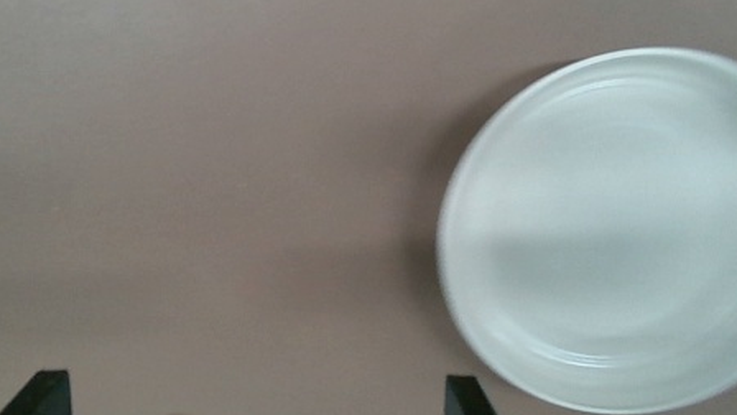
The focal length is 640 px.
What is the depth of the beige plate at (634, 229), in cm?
35.2
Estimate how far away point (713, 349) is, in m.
0.349
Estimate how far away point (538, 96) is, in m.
0.322
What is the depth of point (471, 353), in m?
0.374
